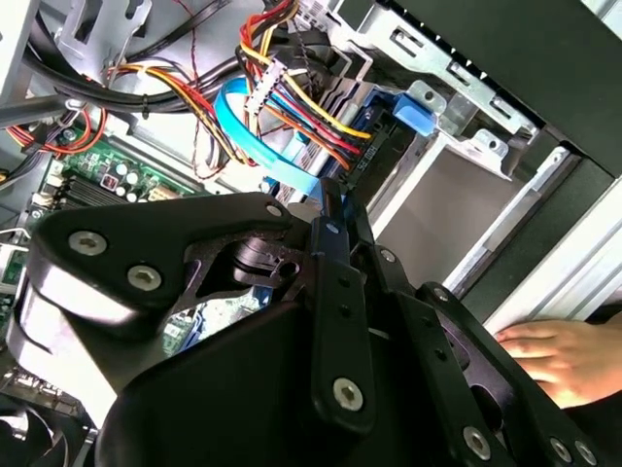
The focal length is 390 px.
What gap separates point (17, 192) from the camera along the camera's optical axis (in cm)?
30.5

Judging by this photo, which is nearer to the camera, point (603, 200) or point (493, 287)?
point (493, 287)

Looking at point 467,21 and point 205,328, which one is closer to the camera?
point 467,21

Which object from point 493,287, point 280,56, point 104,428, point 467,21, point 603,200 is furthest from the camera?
point 603,200

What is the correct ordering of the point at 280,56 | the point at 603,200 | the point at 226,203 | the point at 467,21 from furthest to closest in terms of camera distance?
the point at 603,200 → the point at 280,56 → the point at 467,21 → the point at 226,203

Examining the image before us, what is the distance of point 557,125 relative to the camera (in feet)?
0.481

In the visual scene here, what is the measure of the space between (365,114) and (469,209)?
3.63 inches

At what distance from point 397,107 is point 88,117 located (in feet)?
0.730

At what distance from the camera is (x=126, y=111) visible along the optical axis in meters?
0.236

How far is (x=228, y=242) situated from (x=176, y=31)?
0.237 metres

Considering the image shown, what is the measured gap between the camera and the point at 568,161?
157 millimetres

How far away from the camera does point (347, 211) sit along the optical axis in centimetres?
14.5

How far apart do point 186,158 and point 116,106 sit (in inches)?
3.16

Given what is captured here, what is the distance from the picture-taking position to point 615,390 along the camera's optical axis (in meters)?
0.387

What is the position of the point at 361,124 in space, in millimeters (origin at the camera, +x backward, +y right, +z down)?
(-164, 22, -46)

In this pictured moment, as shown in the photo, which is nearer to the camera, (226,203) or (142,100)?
(226,203)

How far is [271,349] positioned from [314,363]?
11mm

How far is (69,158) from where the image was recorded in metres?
0.289

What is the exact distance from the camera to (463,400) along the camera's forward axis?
0.242ft

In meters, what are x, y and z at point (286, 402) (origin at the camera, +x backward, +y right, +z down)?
(-0.067, -0.004, 0.030)

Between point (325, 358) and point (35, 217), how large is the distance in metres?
0.323

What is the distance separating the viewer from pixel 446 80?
5.57 inches

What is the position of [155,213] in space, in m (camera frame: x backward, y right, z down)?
(-0.087, -0.035, -0.004)
